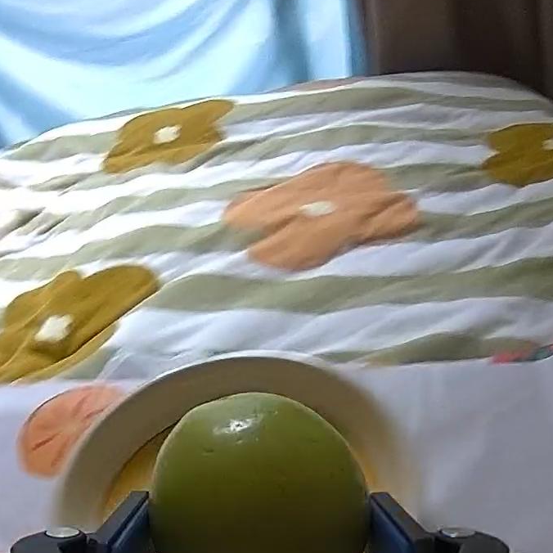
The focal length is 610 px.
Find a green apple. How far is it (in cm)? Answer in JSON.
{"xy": [258, 490], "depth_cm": 11.7}
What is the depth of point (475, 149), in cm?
92.6
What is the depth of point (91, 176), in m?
1.150
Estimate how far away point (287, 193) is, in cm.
92.3
